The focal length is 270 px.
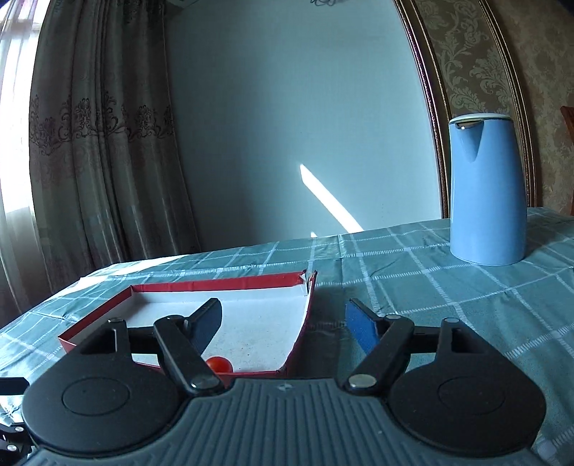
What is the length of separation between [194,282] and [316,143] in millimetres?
855

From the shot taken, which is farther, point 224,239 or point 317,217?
point 224,239

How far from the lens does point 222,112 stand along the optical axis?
3.903 ft

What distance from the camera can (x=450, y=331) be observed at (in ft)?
0.243

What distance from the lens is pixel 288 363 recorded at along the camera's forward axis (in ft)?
0.639

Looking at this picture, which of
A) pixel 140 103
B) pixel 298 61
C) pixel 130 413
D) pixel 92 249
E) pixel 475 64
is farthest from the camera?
pixel 140 103

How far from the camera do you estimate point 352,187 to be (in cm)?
105.1

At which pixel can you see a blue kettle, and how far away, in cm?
[486,193], 30.7 cm

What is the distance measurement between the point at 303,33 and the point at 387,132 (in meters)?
0.585

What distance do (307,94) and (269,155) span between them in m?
0.324

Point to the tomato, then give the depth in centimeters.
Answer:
[219,364], 21.3 centimeters

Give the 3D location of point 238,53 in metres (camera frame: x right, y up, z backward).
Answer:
(-0.226, 0.910, -1.071)

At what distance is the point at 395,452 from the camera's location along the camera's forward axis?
1.33 inches

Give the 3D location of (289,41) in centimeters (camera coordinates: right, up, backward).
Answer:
(2.2, 88.5, -96.6)

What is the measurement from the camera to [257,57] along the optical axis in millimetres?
1046

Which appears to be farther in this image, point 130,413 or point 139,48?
point 139,48

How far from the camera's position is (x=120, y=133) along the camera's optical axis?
959mm

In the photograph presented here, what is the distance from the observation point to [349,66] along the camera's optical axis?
90.2 cm

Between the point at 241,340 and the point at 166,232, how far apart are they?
1.143 m
